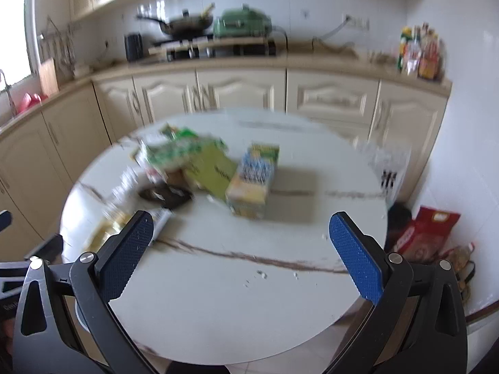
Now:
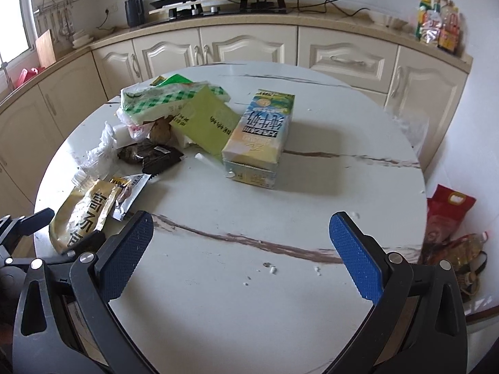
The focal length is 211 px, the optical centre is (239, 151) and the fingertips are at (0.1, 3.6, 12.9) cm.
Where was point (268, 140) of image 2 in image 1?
[258, 185]
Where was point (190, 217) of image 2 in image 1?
[202, 241]
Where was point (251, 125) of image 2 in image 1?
[246, 174]
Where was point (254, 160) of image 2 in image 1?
[249, 200]
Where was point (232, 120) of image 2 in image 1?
[231, 168]
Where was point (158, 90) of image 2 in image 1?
[172, 143]
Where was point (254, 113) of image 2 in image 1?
[248, 163]
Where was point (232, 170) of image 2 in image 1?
[233, 207]
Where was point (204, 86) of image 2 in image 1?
[208, 141]
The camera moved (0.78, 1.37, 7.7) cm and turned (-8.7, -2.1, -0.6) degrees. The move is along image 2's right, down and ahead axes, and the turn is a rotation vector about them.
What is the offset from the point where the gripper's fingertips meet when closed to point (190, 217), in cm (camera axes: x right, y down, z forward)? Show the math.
Same point in image 1: (202, 241)
Lens distortion: too large to triangulate
Depth by eye: about 18.6 cm
Right of the camera: about -4.5 cm
Down from the camera: about 6.1 cm
From the fingertips = (right, down, depth) - fingertips = (-4.5, 6.1, 18.6) - (0.1, 3.6, 12.9) = (-4.6, 2.5, 5.7) cm
If I closed now, would that point be between the fingertips? no
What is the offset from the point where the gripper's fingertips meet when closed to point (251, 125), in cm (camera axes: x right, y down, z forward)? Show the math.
Same point in image 1: (246, 174)
Lens distortion: small
Without the rotation = (246, 174) rotated by (8.7, 2.1, 0.6) degrees = (254, 142)
Parallax in y = 142 - 125 = 17 px
Pixels from centre = 142 - 151 = -9 px
Depth = (focal length * move down - pixels from centre * move ahead) / parallax = (211 * 1.37 - (-9) * 7.7) / 17 = (289.07 - (-69.3)) / 17 = 358.37 / 17 = 21.1 cm
Right of the camera = (x - centre x) * depth / focal length = (251 - 239) * 21.1 / 211 = 1.2 cm
Down from the camera = (y - centre y) * depth / focal length = (125 - 151) * 21.1 / 211 = -2.6 cm
From the fingertips = (right, down, depth) - fingertips = (1.2, -2.6, 21.1) - (0.1, 3.6, 12.9) = (1.1, -6.2, 8.2) cm
If I closed now, would that point be between the fingertips? no
